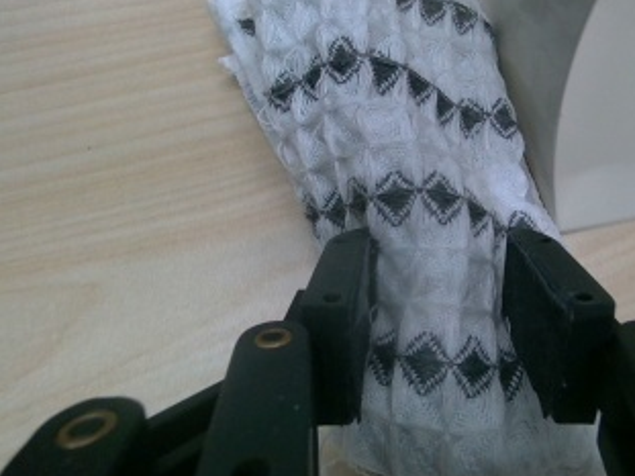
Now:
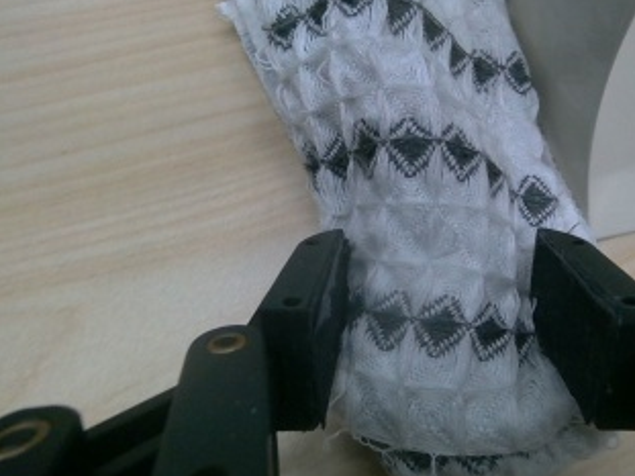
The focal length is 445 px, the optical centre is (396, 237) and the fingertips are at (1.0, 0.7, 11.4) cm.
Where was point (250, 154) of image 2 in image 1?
[252, 151]
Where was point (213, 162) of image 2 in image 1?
[220, 158]
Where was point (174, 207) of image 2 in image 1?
[185, 197]
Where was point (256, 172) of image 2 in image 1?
[258, 167]
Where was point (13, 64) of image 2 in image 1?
[46, 69]
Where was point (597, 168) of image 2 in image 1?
[563, 167]
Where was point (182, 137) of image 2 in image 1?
[193, 136]
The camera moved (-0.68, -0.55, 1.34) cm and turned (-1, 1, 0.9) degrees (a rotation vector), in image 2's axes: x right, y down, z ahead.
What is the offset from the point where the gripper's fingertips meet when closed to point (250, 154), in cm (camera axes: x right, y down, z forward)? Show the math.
Same point in image 1: (252, 151)
Lens distortion: small
Without the rotation = (252, 151) rotated by (1, -1, -0.9) degrees = (241, 145)
Disparity in x = 241 - 250 = -9 px, too small to triangulate
Depth ≈ 12.6 cm
Right of the camera = (x - centre x) * depth / focal length = (250 - 396) * 12.6 / 445 = -4.1 cm
Down from the camera = (y - centre y) * depth / focal length = (154 - 237) * 12.6 / 445 = -2.4 cm
Offset = (right, down, depth) - fingertips = (-4.1, -2.4, 12.6) - (1.0, 0.7, 11.4) = (-5.1, -3.1, 1.2) cm
Between the fingers? no
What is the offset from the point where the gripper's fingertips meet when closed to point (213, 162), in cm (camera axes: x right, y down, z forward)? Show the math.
Same point in image 1: (220, 158)
Lens distortion: small
Without the rotation = (220, 158) rotated by (1, -1, -0.9) degrees = (209, 152)
Disparity in y = 152 - 162 = -10 px
Pixels from centre = 152 - 237 = -85 px
Depth = (focal length * move down - pixels from centre * move ahead) / disparity = (445 * (-0.55) - (-85) * 1.34) / (-10) = (-244.75 - (-113.9)) / (-10) = -130.85 / (-10) = 13.1 cm
Right of the camera = (x - centre x) * depth / focal length = (213 - 396) * 13.1 / 445 = -5.4 cm
Down from the camera = (y - centre y) * depth / focal length = (162 - 237) * 13.1 / 445 = -2.2 cm
Offset = (right, down, depth) - fingertips = (-5.4, -2.2, 13.1) - (1.0, 0.7, 11.4) = (-6.4, -2.9, 1.7) cm
Between the fingers? no
